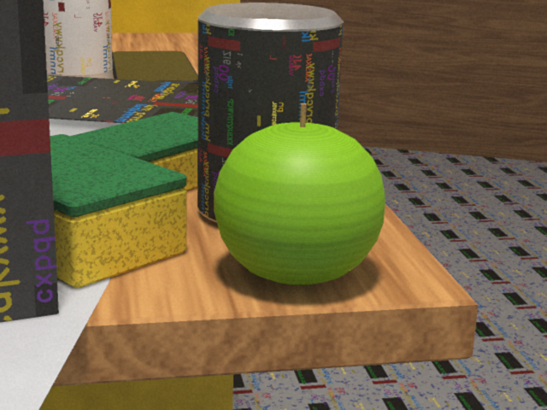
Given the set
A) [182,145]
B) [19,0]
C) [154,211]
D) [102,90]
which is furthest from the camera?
[102,90]

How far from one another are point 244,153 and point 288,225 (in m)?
0.040

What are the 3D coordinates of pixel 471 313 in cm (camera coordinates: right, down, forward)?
(8.8, 4.8, 41.2)

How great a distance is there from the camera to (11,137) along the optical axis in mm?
353

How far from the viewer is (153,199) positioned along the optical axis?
1.402 feet

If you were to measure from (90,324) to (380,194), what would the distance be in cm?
13.5

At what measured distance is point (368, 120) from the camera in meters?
3.728

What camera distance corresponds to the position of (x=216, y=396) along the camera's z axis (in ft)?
4.212

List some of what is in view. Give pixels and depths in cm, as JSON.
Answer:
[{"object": "phone", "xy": [154, 67], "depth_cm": 85.9}]

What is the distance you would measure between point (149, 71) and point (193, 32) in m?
0.289

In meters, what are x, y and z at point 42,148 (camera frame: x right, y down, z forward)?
(-0.089, -0.022, 0.359)

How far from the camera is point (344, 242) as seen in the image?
38.9 centimetres

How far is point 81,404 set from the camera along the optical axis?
1.249 metres

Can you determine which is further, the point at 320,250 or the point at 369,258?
the point at 369,258

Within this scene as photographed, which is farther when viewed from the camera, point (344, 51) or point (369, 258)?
point (344, 51)

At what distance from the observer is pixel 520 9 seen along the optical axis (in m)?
3.471

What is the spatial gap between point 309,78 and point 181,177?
80 mm

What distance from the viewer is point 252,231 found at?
0.389m
